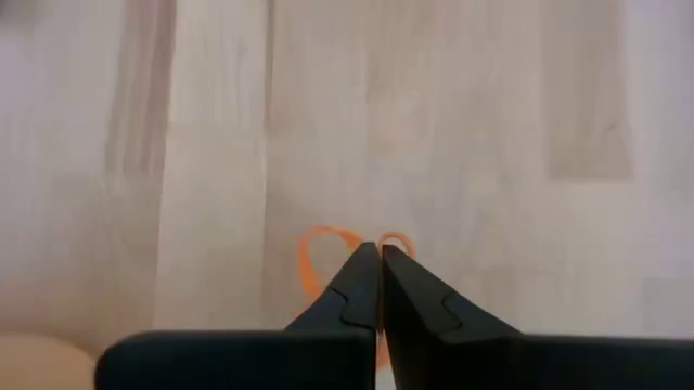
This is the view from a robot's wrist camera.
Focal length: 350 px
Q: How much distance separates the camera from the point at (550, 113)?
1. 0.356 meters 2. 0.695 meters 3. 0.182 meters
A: 3. 0.182 meters
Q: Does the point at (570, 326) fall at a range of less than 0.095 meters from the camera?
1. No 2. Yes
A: 1. No
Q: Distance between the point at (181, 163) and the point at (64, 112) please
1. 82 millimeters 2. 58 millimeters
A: 2. 58 millimeters
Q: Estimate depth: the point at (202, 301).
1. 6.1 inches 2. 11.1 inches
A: 1. 6.1 inches
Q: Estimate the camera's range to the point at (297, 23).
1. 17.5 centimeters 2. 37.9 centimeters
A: 1. 17.5 centimeters
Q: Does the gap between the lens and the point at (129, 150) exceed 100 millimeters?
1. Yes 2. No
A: 1. Yes
